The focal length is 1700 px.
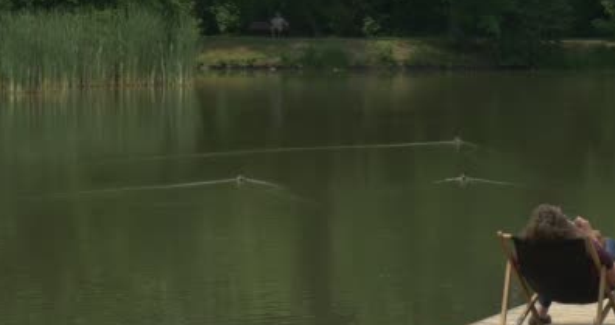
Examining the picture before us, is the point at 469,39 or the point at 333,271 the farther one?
the point at 469,39

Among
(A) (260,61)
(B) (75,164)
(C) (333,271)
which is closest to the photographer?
(C) (333,271)

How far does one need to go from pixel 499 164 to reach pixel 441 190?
11.1 ft

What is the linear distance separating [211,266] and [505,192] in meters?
6.57

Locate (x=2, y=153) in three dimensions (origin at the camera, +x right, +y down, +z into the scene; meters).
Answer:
(-4.62, -0.14, 25.92)

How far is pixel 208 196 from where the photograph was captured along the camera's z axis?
20.0m

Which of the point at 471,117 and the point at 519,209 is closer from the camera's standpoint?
the point at 519,209

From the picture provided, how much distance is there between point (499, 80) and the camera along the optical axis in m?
49.3

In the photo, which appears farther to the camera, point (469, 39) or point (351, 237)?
point (469, 39)

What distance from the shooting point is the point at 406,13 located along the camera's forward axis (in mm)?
61723

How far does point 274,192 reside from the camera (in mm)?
20469

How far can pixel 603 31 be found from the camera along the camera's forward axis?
59191 mm

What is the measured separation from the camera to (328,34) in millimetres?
61267

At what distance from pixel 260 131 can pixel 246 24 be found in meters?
31.1

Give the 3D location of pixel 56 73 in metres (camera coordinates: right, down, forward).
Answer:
(-5.73, -2.03, 39.10)

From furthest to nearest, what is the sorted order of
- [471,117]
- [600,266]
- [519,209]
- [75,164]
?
[471,117], [75,164], [519,209], [600,266]

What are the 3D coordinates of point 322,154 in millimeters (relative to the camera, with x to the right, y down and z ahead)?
(222, -117, 25570)

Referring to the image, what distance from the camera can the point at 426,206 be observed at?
745 inches

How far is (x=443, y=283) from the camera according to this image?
44.2 feet

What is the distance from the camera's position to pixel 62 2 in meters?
47.9

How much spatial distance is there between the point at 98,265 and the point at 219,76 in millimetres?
36130

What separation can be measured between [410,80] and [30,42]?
46.6ft

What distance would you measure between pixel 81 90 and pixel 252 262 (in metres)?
25.3
